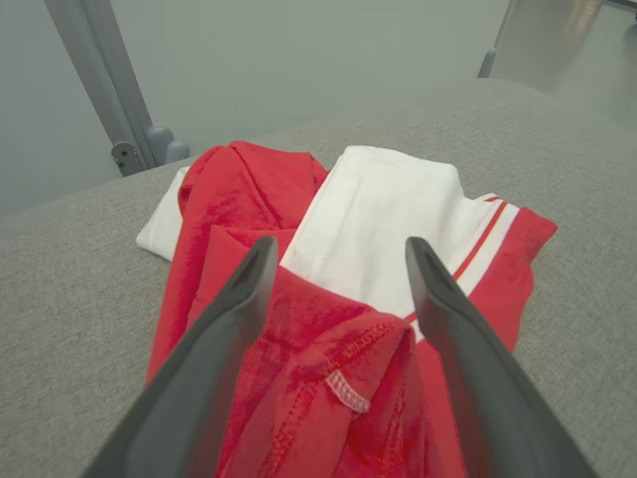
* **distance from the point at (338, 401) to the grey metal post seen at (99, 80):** 55.9 centimetres
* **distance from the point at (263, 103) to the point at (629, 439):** 67.0 centimetres
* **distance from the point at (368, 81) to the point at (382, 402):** 77.1 centimetres
